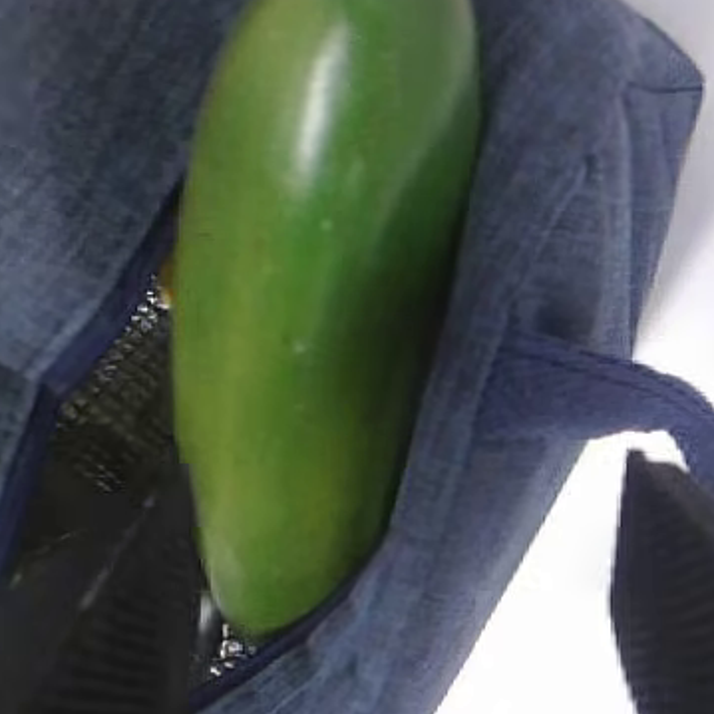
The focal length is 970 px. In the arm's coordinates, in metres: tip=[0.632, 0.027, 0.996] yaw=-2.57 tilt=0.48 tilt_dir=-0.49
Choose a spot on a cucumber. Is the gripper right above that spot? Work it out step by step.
Cucumber: at (323, 269)
Spot straight below the gripper: (459, 486)
Gap right in the picture ≈ -0.016 m
Gap up in the picture ≈ 0.035 m
Picture right, in the arm's axes = (cos(yaw), sin(yaw)) = (cos(-2.57), sin(-2.57)) = (-0.841, -0.541)
Picture up, in the arm's axes = (-sin(yaw), cos(yaw)) = (0.541, -0.841)
Move = gap right * picture right + gap up * picture up = -0.016 * (-0.841, -0.541) + 0.035 * (0.541, -0.841) = (0.032, -0.021) m
Target = tip + move = (0.632, 0.027) + (0.032, -0.021) = (0.664, 0.006) m
Length of the move = sqrt(0.032^2 + (-0.021)^2) = 0.038 m
Lined up (within 0.02 m)? 0.038 >= 0.02, so no
